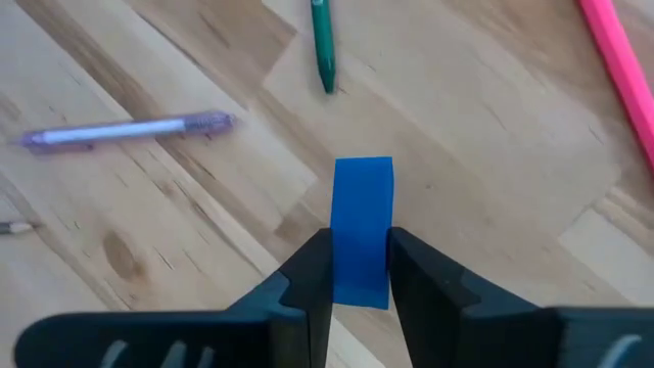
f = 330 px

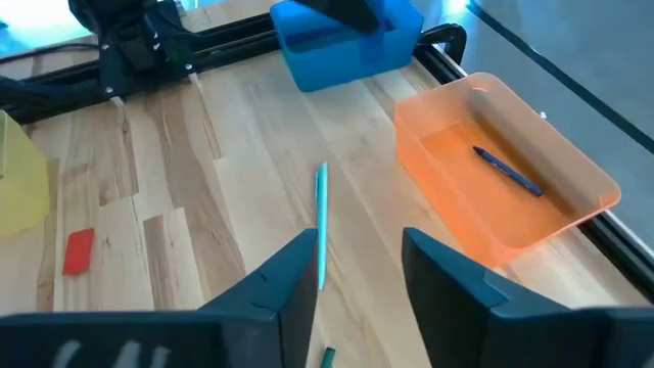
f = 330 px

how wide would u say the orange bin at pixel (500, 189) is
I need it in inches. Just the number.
5.5
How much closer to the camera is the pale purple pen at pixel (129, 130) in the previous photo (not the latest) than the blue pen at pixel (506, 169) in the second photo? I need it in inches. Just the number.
7.7
